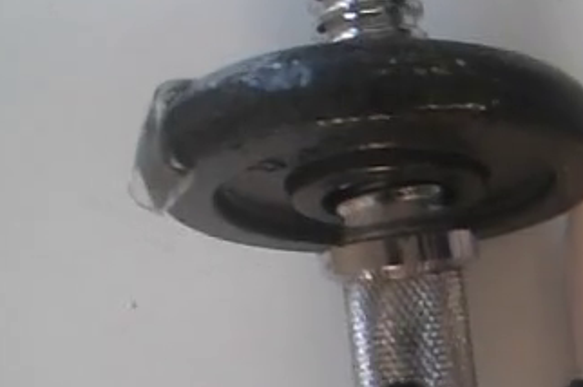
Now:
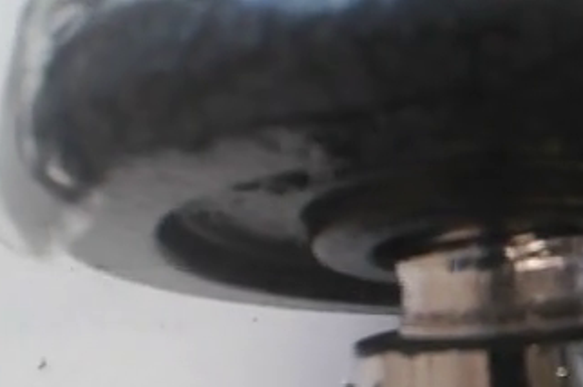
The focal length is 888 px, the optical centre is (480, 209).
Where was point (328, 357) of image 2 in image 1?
[308, 283]
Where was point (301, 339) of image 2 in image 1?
[291, 273]
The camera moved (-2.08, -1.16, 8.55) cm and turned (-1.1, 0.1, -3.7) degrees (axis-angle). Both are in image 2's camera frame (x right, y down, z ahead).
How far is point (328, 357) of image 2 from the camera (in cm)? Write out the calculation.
Same point in image 1: (308, 283)
Lens distortion: small
Without the rotation = (308, 283) rotated by (1.1, -0.1, 3.7) degrees = (303, 255)
Shift in y = 255 - 357 = -102 px
Pixels from centre = 255 - 209 = 46 px
Depth = (focal length * move down - pixels from centre * move ahead) / shift = (888 * (-1.16) - 46 * 8.55) / (-102) = (-1030.08 - 393.3) / (-102) = -1423.38 / (-102) = 14.0 cm
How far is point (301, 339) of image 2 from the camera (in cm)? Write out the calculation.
Same point in image 1: (291, 273)
Lens distortion: small
Without the rotation = (291, 273) rotated by (1.1, -0.1, 3.7) degrees = (286, 244)
Shift in y = 244 - 339 = -95 px
Pixels from centre = 244 - 209 = 35 px
Depth = (focal length * move down - pixels from centre * move ahead) / shift = (888 * (-1.16) - 35 * 8.55) / (-95) = (-1030.08 - 299.25) / (-95) = -1329.33 / (-95) = 14.0 cm
